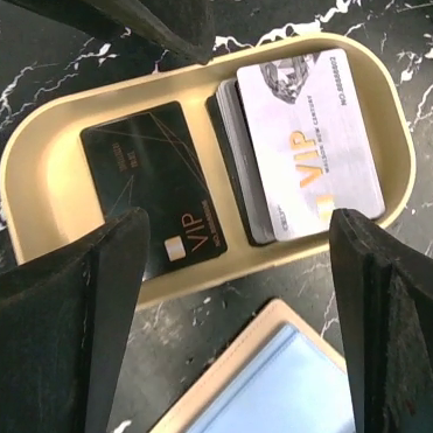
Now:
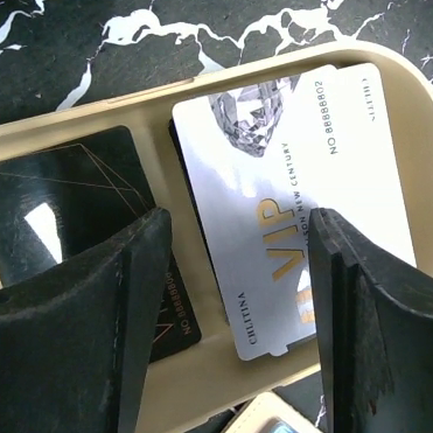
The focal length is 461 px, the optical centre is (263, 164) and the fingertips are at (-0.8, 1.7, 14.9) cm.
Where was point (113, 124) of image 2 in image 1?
[172, 99]
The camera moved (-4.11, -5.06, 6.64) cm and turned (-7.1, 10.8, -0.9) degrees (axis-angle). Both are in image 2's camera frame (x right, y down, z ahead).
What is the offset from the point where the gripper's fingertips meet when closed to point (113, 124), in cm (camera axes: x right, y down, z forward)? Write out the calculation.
Same point in image 1: (172, 99)
Lens distortion: small
With the camera's turn undone = (172, 99) rotated by (7.1, -10.8, 0.9) degrees = (75, 31)
Disparity in y = 31 - 124 = -93 px
Pixels from centre = 31 - 164 = -133 px
Depth = (focal length * move down - pixels from centre * move ahead) / disparity = (461 * (-5.06) - (-133) * 6.64) / (-93) = (-2332.66 - (-883.12)) / (-93) = -1449.54 / (-93) = 15.6 cm
Right of the camera = (x - centre x) * depth / focal length = (113 - 263) * 15.6 / 461 = -5.1 cm
Down from the camera = (y - centre y) * depth / focal length = (124 - 164) * 15.6 / 461 = -1.4 cm
From the fingertips = (right, down, depth) - fingertips = (-5.1, -1.4, 15.6) - (-0.8, 1.7, 14.9) = (-4.3, -3.1, 0.7) cm
If I closed now, would that point be between the fingertips? no
